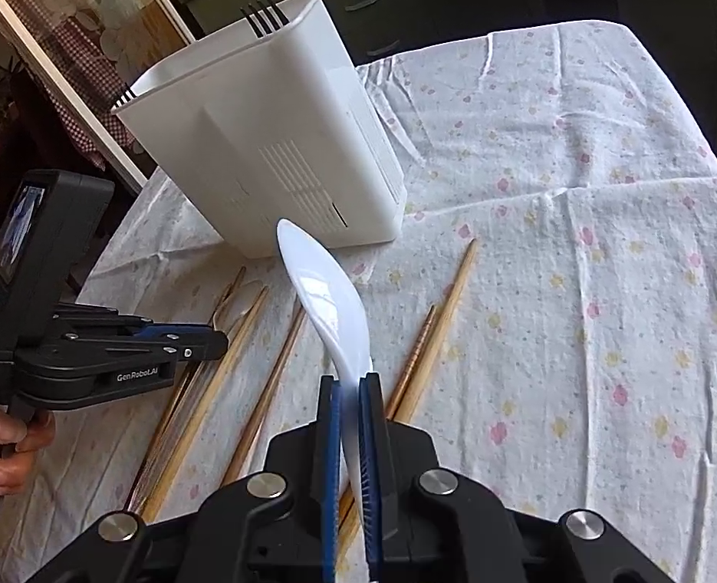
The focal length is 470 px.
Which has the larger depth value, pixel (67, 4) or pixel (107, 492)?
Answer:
Pixel (67, 4)
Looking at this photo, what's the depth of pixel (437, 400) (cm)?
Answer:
22.8 centimetres
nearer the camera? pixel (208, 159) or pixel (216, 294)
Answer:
Pixel (208, 159)
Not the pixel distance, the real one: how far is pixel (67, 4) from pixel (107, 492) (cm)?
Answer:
137.5 centimetres
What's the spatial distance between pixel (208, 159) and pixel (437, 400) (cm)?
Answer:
19.0 centimetres
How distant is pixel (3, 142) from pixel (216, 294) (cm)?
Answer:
211.6 centimetres
